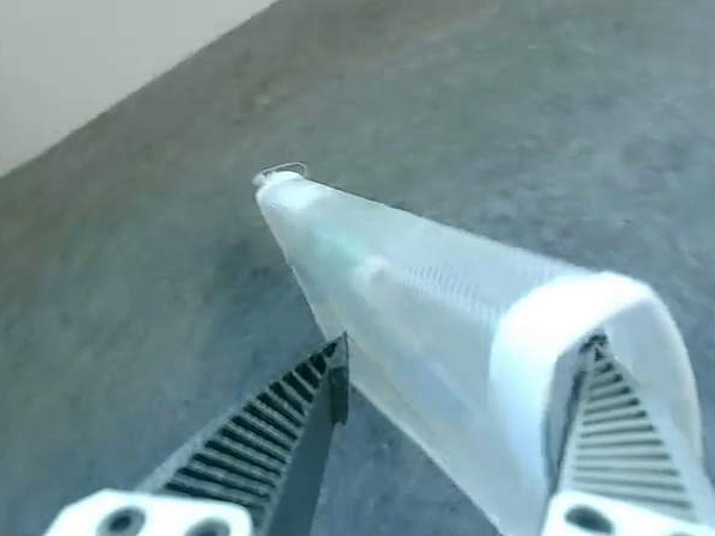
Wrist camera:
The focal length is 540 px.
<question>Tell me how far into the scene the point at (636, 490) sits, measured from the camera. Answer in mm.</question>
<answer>72</answer>
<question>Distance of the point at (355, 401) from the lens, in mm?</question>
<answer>314</answer>
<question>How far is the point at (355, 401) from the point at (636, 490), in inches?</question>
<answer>9.8</answer>
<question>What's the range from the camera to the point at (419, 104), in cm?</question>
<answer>39.2</answer>
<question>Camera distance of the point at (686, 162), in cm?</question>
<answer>32.9</answer>
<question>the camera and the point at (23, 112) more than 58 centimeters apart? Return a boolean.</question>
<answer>false</answer>
